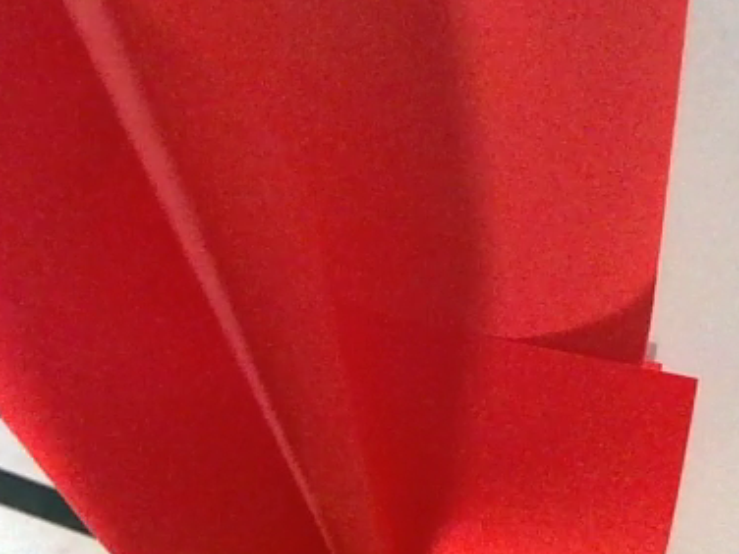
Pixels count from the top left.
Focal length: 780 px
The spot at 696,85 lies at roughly 4 inches from the camera.
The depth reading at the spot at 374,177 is 4 inches.
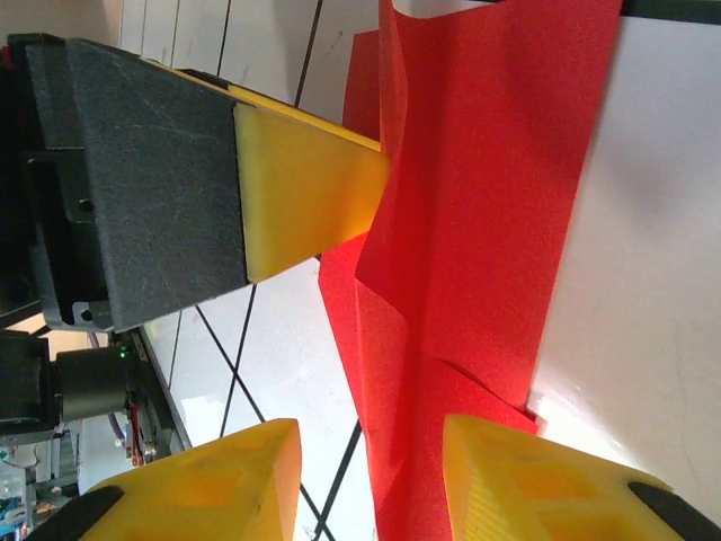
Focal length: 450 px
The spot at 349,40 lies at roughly 6 inches from the camera.
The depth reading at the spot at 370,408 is 6 inches.
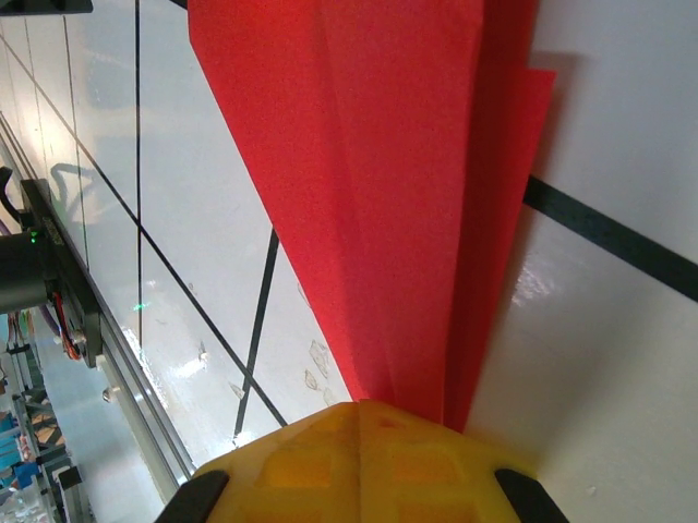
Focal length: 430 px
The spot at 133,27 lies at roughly 6 inches from the camera.
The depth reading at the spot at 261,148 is 4 inches.
